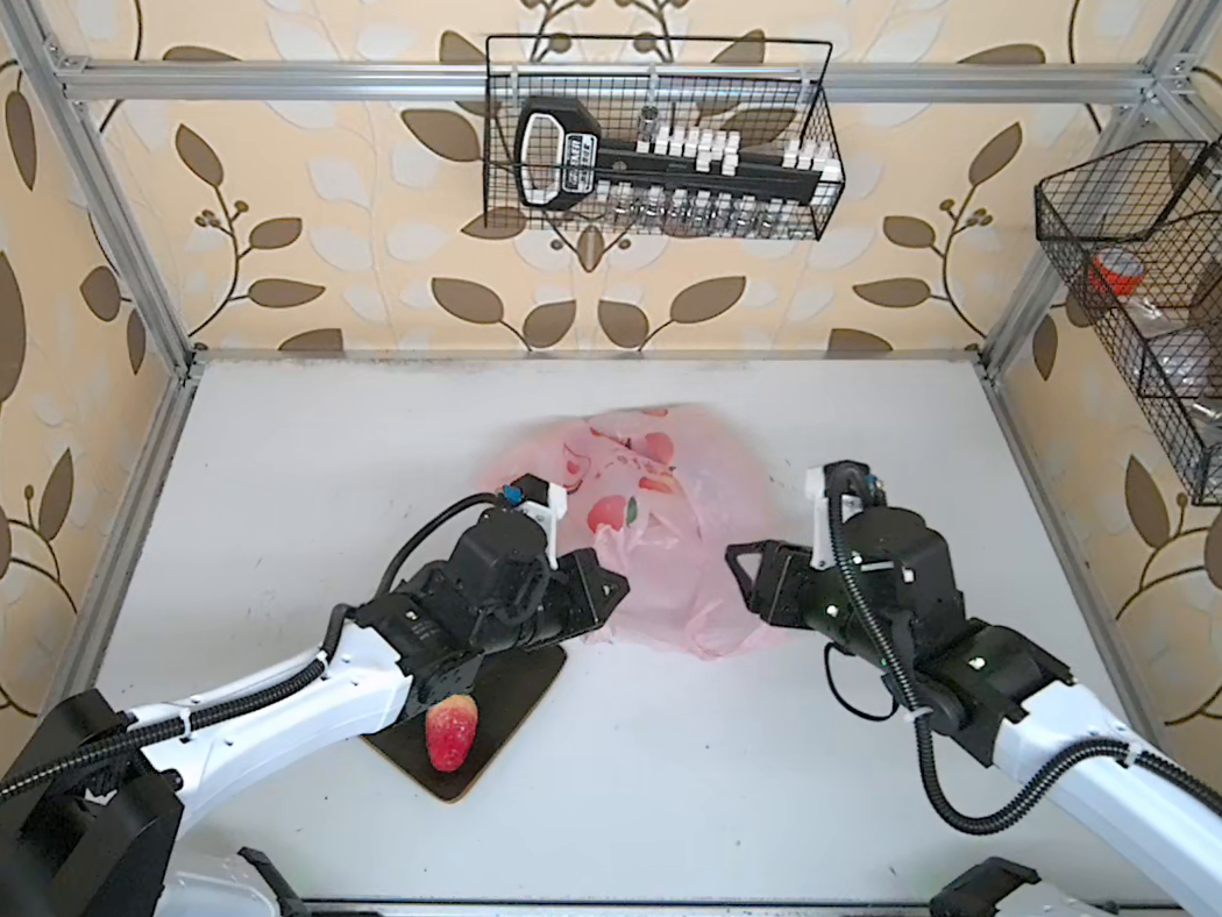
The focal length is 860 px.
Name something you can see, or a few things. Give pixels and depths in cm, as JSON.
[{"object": "black tool set in basket", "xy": [563, 160], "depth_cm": 86.0}, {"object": "red capped item in basket", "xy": [1122, 268], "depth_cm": 89.2}]
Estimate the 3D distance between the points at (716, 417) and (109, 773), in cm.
91.4
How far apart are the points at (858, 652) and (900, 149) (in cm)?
64.7
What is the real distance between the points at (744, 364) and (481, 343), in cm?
38.1
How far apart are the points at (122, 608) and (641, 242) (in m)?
0.78
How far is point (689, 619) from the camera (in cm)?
91.5
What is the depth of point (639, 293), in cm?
119.0
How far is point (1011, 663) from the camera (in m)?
0.56
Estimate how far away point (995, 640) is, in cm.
59.8
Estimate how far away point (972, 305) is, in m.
1.20
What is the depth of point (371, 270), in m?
1.16
